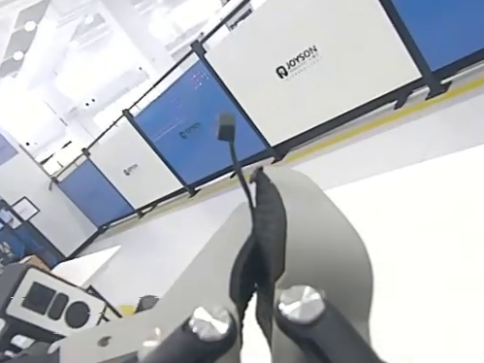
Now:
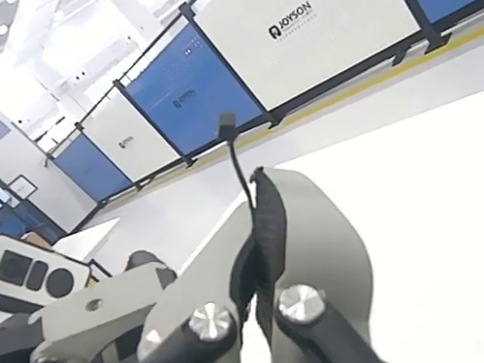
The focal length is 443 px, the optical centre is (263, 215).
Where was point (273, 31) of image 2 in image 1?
[280, 71]
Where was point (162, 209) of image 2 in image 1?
[163, 236]
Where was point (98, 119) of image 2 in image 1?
[105, 146]
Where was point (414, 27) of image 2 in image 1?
[416, 74]
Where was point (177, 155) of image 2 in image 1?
[181, 185]
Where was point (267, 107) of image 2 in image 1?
[271, 142]
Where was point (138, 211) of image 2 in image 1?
[139, 238]
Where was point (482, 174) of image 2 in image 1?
[464, 227]
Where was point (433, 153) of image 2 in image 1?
[420, 204]
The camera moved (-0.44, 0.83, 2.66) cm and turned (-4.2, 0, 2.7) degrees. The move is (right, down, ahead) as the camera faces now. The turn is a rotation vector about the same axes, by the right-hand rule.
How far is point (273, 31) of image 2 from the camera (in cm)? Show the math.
In image 1: (280, 71)
Lens distortion: small
Without the rotation = (280, 71) rotated by (4.2, 0, -2.7) degrees = (273, 33)
Parallax in y = 33 − 31 = 2 px, too small to triangulate
Depth by eye ≈ 263.3 cm
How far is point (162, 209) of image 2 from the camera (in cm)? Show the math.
In image 1: (163, 236)
Lens distortion: small
Without the rotation = (163, 236) rotated by (4.2, 0, -2.7) degrees = (163, 208)
Parallax in x = 163 − 162 = 1 px, too small to triangulate
Depth by eye ≈ 313.8 cm
